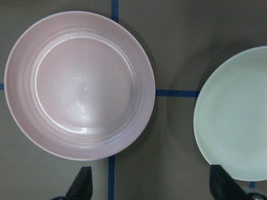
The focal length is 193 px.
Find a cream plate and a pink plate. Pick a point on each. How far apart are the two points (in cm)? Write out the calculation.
Cream plate: pixel (238, 117), depth ≈ 29.7 cm
Pink plate: pixel (79, 83), depth ≈ 28.0 cm
Difference in the image plane ≈ 24.4 cm
Depth difference = 29.7 − 28.0 = 1.7 cm
Total distance = √(difference in the image plane² + depth difference²) = √(24.4² + 1.7²) = 24.5 cm
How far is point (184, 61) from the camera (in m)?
0.287
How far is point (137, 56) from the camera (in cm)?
26.5
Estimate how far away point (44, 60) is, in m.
0.273
